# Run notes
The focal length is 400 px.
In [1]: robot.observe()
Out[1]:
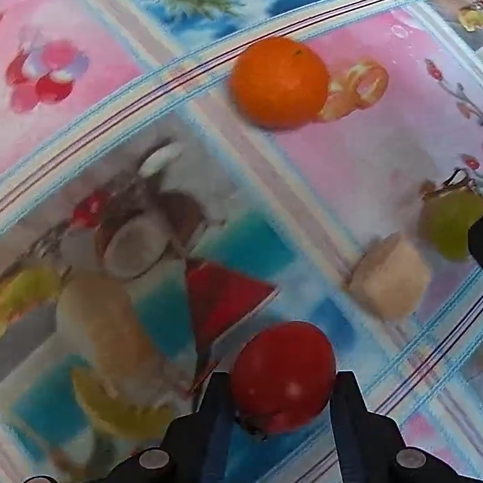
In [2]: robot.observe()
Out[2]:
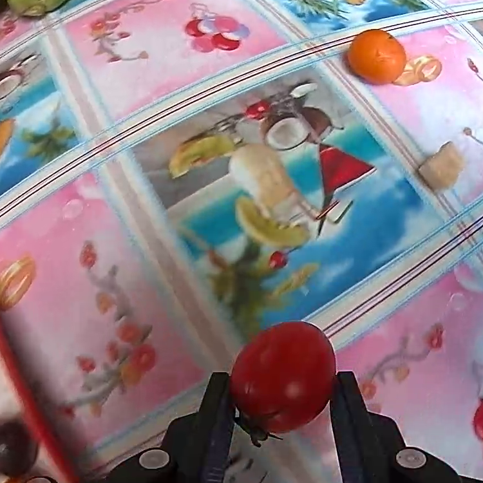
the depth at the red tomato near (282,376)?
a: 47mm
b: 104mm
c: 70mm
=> b: 104mm
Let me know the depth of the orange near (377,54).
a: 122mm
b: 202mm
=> b: 202mm
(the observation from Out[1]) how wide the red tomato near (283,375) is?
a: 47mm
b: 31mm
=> b: 31mm
